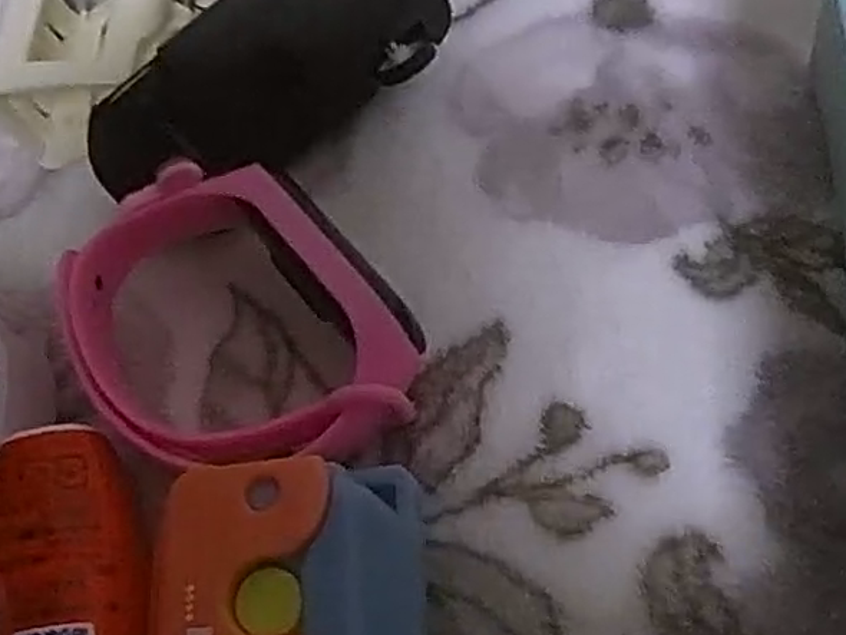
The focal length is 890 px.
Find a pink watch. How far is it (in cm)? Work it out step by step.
Position in the image: (191, 204)
Opposite edges: (122, 436), (346, 241)
Size in the image = sqrt((346 - 122)**2 + (436 - 241)**2) = 297 px
Real size ~ 4.6 cm
Distance = focal length * real size / size in the image = 890 * 4.6 / 297 = 13.8 cm
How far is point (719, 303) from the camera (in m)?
0.136
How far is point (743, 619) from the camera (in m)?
0.119
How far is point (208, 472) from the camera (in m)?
0.123
